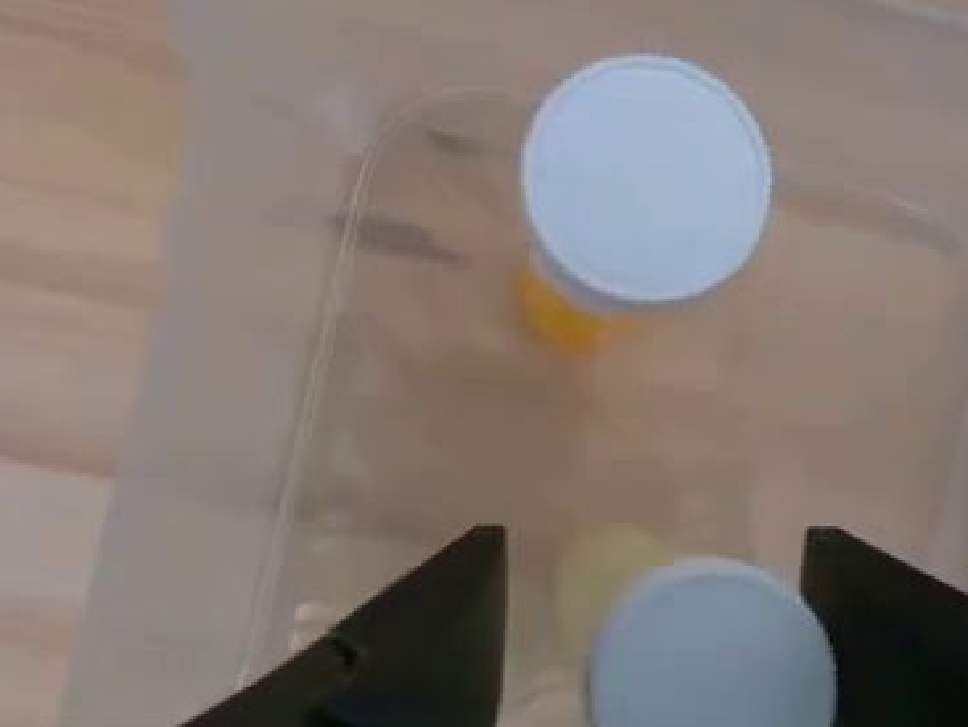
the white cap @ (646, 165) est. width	27 millimeters
